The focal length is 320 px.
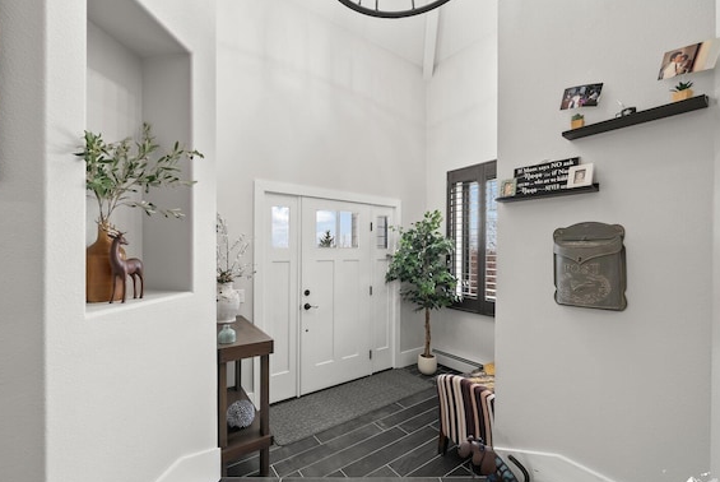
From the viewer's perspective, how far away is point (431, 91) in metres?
4.59

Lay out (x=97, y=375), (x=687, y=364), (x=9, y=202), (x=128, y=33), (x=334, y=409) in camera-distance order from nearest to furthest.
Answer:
(x=9, y=202), (x=97, y=375), (x=687, y=364), (x=128, y=33), (x=334, y=409)

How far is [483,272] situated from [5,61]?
156 inches

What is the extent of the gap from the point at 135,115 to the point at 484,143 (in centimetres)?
349

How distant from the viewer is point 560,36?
5.49 feet

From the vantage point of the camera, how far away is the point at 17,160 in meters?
0.90

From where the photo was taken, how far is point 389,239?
4255 millimetres

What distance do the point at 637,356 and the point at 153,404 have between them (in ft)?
6.64

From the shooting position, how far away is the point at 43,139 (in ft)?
3.02

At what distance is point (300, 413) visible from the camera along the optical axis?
9.83 feet

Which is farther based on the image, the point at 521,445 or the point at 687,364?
the point at 521,445

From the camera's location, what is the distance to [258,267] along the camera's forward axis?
309 cm

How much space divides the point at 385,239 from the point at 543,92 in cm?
270

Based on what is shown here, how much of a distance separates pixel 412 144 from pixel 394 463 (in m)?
3.68

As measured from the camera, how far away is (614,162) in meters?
1.46

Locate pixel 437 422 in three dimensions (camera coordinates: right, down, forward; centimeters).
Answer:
(70, 165, 291)

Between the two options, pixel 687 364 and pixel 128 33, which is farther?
pixel 128 33

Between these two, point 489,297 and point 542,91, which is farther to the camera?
point 489,297

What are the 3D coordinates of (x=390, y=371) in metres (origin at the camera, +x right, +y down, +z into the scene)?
(0.38, 1.68, 4.09)

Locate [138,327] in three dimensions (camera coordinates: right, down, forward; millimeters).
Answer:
(-869, 338, 1226)

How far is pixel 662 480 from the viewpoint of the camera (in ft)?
4.20

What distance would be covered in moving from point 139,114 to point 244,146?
136 centimetres

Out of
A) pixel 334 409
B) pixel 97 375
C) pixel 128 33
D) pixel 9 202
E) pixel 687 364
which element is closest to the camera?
pixel 9 202
